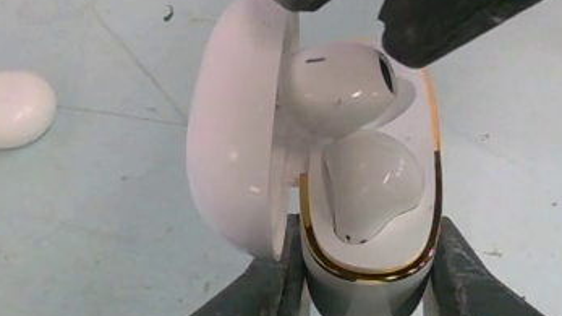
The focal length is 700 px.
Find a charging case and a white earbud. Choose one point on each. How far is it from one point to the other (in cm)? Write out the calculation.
Charging case: pixel (255, 159), depth ≈ 9.7 cm
White earbud: pixel (374, 180), depth ≈ 10.6 cm
Offset across the image ≈ 1.7 cm
Depth offset = 10.6 − 9.7 = 0.9 cm
Straight-line distance = √(offset across the image² + depth offset²) = √(1.7² + 0.9²) = 1.9 cm
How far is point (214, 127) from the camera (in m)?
0.099
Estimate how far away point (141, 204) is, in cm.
30.8
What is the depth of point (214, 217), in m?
0.098
